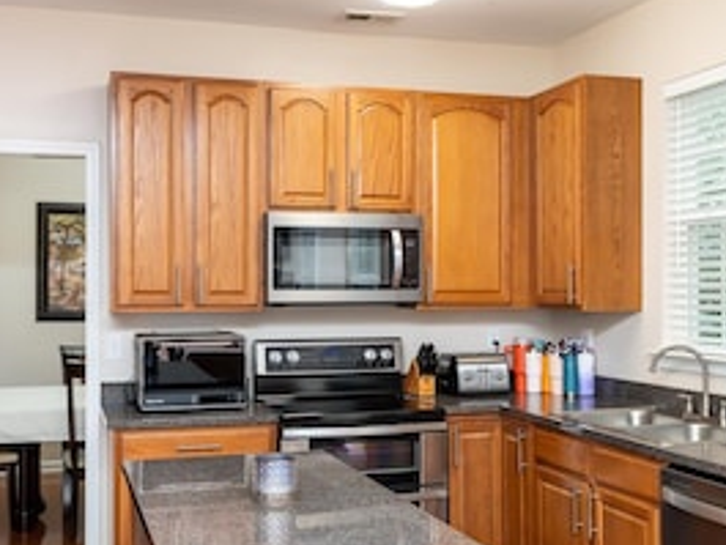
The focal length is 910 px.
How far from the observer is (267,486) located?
2142 millimetres

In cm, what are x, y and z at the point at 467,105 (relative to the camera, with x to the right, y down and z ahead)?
(50, -81, 441)

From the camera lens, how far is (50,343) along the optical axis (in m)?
6.74

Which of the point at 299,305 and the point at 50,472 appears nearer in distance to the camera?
the point at 299,305

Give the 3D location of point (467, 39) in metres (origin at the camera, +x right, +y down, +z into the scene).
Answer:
(0.54, -1.22, 4.80)

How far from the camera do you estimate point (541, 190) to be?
4461 mm

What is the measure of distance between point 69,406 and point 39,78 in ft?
6.32

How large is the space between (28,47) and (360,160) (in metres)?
1.61

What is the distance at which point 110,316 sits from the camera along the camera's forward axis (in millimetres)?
4240

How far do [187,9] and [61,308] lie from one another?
327cm

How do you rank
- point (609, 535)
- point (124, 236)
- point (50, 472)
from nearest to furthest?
point (609, 535), point (124, 236), point (50, 472)

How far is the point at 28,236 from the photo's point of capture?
6.70 meters

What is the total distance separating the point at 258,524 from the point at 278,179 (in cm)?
242

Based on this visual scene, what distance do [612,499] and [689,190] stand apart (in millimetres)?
1427

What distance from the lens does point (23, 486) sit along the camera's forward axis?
5.37m

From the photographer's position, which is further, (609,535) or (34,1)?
(34,1)

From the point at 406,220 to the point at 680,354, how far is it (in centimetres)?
136

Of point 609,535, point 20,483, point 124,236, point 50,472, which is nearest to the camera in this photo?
point 609,535

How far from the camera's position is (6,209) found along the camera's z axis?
6.65 m

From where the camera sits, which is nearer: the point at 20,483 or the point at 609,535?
the point at 609,535

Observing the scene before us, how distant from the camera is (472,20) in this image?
14.6ft

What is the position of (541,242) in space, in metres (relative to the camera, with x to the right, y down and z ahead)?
(0.87, -0.14, 4.46)

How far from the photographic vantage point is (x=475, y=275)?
14.5 ft
